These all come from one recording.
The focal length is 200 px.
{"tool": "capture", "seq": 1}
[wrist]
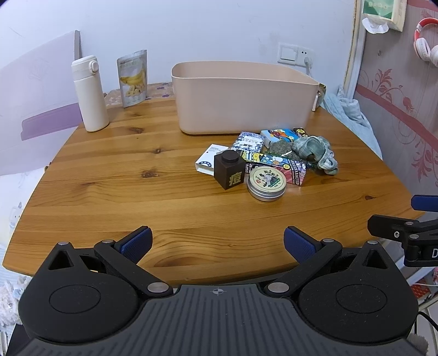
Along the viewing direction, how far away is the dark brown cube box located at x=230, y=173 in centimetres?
26.9cm.
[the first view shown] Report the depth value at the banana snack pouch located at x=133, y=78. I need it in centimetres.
49.3cm.
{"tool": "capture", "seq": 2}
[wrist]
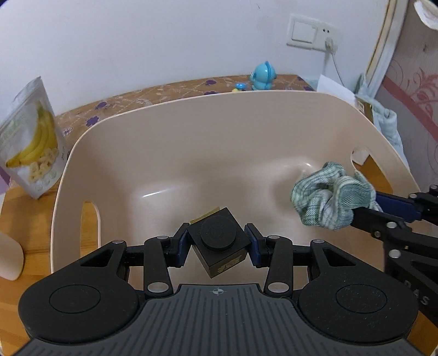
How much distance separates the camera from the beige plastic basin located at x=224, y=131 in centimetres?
21.9cm.
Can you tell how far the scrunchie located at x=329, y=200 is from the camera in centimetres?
13.6cm.
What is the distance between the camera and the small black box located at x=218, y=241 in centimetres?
11.5cm.
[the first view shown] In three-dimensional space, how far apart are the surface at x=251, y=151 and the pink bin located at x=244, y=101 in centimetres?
9.4cm.
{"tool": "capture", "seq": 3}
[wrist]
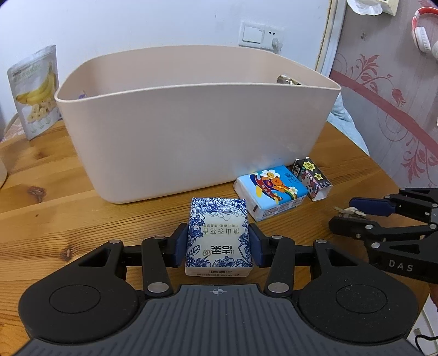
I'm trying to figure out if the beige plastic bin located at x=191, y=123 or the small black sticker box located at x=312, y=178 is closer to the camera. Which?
The beige plastic bin.
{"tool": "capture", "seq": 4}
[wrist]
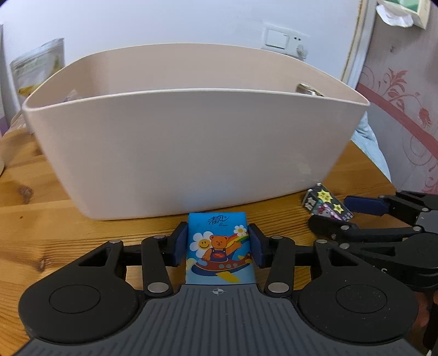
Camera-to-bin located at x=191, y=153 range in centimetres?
11.9cm.
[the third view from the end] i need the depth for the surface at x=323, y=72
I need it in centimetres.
50.6cm.
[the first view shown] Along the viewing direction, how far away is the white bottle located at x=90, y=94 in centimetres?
36.0cm.
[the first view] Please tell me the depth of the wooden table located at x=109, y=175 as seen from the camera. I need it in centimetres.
30.1cm.
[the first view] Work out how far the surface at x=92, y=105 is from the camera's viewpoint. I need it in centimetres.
37.8cm.
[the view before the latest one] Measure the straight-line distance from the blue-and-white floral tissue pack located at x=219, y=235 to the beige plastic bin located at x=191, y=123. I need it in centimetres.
8.1cm.
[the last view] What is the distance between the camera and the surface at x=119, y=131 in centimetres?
9.4cm.
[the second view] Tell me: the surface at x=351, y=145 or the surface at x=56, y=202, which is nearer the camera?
The surface at x=56, y=202.
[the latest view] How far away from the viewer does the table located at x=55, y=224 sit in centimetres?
15.0cm.
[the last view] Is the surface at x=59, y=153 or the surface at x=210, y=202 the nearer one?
The surface at x=59, y=153.
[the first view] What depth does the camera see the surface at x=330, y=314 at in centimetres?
4.3cm.
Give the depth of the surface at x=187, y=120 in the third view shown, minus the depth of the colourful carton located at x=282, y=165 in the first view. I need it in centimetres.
-15.6cm.
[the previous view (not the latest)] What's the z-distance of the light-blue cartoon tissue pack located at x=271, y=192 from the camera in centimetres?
19.6cm.
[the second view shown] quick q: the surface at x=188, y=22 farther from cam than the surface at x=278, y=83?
Nope.
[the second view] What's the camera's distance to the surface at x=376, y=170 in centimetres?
29.5cm.
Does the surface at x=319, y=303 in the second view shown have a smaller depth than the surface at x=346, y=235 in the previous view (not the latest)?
Yep.
